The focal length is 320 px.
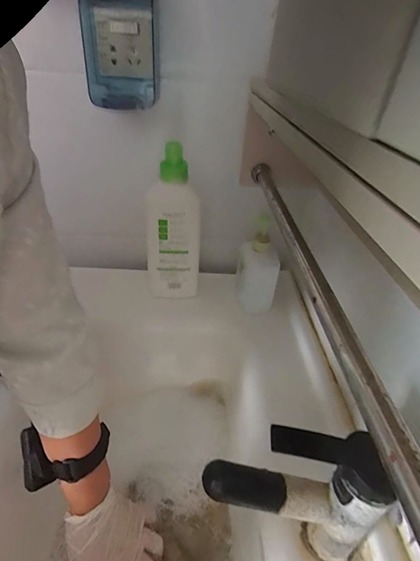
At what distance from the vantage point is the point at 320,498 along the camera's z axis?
272 millimetres

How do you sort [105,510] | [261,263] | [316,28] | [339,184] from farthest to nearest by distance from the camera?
[261,263] → [105,510] → [316,28] → [339,184]

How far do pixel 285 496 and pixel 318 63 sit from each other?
31.2cm

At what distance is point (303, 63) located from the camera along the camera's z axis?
0.752 feet

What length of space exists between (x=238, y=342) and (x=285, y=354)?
0.085 metres

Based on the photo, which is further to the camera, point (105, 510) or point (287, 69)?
point (105, 510)

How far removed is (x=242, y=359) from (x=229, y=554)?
0.253m

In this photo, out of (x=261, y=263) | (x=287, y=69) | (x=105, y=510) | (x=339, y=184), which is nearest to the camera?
(x=339, y=184)

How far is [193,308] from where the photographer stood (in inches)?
24.23

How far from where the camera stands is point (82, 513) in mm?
367

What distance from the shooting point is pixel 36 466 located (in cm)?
36.9

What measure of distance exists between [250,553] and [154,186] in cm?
50.0

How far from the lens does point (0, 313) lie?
28.1cm

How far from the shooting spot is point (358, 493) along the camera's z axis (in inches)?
9.53

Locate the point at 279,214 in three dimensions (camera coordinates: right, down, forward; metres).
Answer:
(0.080, -0.077, 0.374)

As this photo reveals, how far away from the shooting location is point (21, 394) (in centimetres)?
32.4

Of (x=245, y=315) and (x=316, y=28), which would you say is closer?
(x=316, y=28)

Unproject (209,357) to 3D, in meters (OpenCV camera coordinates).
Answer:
(-0.001, 0.138, 0.580)

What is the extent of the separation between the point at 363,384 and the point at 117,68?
567mm

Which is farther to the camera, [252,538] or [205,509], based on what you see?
[205,509]

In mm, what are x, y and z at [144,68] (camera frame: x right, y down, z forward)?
(-105, -340, 499)

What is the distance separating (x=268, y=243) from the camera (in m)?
0.548

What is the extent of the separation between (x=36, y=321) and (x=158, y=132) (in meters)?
0.487
